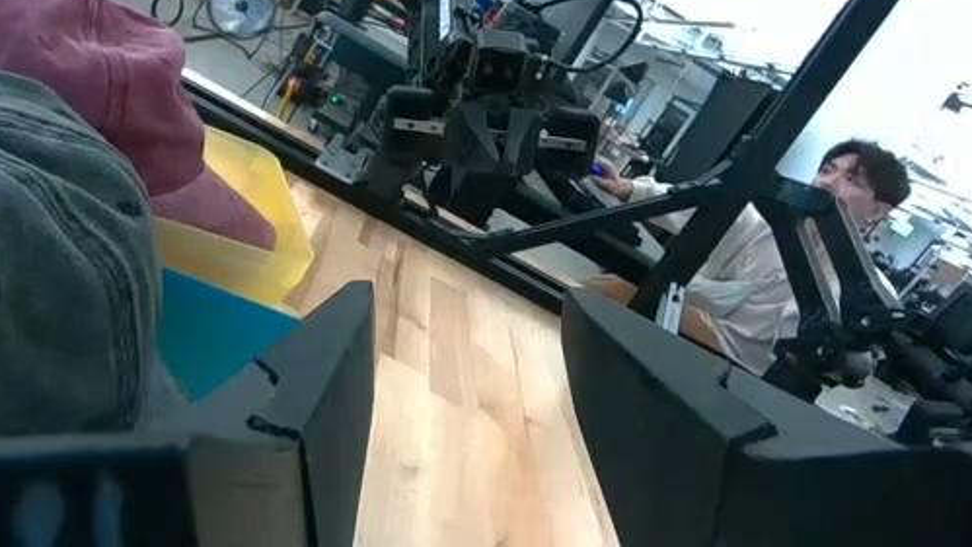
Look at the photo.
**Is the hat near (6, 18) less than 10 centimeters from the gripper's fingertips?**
No.

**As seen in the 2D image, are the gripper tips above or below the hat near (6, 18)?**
Below.

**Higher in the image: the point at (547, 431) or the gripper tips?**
The gripper tips.

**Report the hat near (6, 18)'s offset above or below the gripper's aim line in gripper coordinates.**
3.7 centimeters up.

